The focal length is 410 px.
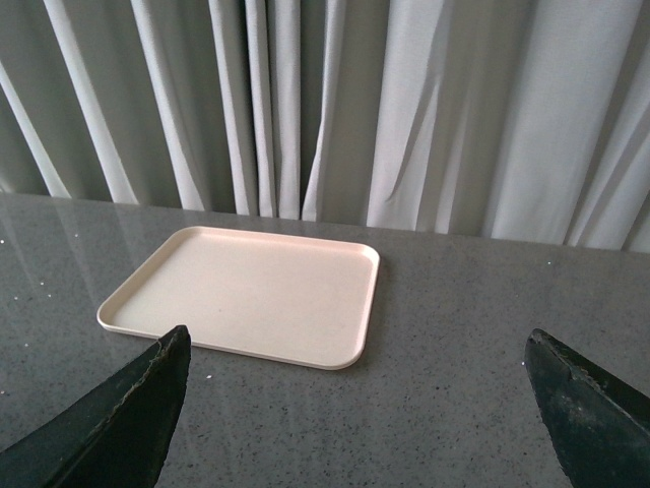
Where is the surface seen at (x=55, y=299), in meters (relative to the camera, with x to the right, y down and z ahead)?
(-0.333, 0.062, 0.494)

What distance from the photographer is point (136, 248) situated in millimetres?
594

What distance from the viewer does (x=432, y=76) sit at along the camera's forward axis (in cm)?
47.4

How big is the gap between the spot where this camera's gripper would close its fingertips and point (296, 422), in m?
0.28

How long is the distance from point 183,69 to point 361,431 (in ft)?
1.74

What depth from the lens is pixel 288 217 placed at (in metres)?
0.67

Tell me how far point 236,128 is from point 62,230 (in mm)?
327

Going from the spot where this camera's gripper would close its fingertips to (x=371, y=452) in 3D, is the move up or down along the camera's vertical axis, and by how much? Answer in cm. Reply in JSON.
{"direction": "down", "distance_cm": 14.3}

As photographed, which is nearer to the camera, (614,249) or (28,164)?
(614,249)

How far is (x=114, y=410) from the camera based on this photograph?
2.72 inches

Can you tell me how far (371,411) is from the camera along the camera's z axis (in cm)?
36.0

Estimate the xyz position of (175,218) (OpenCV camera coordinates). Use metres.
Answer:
(-0.250, -0.051, 0.673)

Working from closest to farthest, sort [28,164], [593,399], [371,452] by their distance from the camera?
1. [593,399]
2. [371,452]
3. [28,164]

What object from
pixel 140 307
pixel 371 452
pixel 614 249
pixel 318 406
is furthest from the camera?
pixel 614 249

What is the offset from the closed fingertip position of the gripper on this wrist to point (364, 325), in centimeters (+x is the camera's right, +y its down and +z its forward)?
(3.5, 6.2, 34.4)

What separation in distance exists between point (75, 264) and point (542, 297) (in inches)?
24.36

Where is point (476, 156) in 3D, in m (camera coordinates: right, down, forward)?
(0.212, -0.130, 0.563)

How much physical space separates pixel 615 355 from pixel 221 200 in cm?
59.3

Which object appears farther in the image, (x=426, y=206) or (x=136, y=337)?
(x=426, y=206)

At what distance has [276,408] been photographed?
0.36m

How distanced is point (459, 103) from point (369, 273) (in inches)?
9.66

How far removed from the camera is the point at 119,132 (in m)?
0.64

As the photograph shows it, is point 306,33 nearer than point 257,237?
Yes

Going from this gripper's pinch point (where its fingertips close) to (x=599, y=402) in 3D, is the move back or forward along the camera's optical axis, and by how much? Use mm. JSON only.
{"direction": "back", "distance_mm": 25}

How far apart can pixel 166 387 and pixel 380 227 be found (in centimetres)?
57.1

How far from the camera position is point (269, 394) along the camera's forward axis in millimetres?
375

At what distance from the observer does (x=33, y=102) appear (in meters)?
0.64
